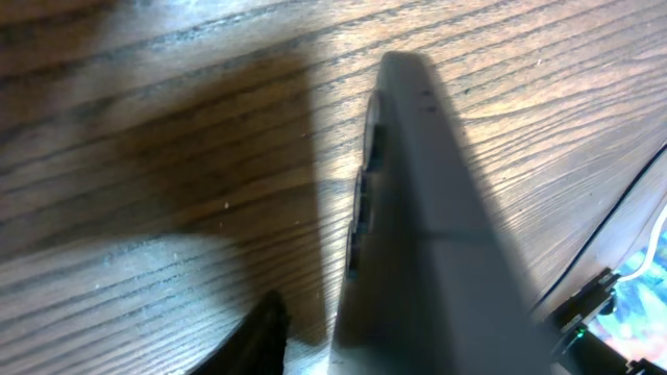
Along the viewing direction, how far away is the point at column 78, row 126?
6.7 cm.
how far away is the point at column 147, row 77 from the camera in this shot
6.9 cm.
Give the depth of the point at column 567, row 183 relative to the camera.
23.3 cm.
